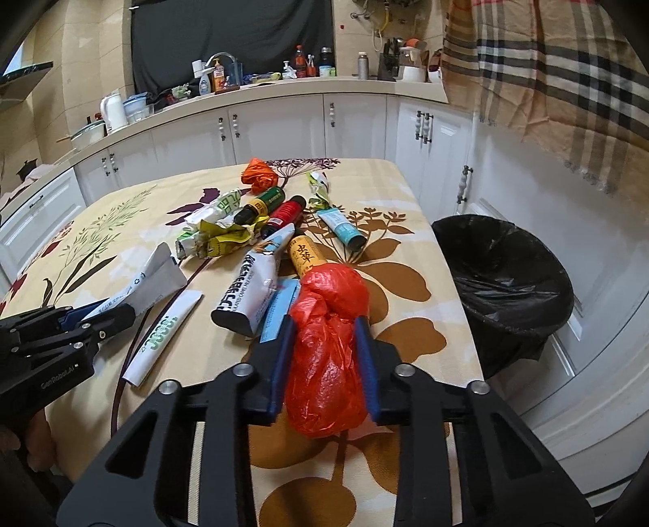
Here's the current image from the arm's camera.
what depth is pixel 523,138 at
It's about 0.30 m away.
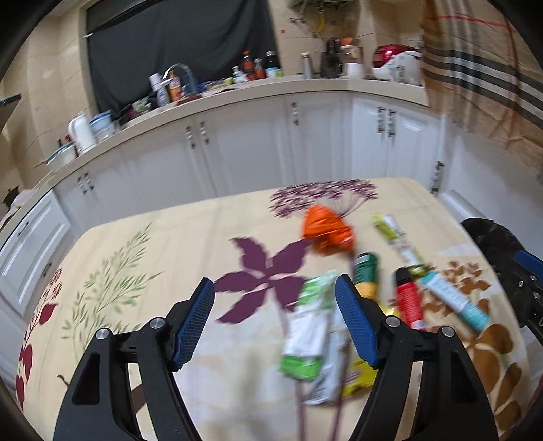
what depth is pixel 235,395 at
It's about 0.12 m away.
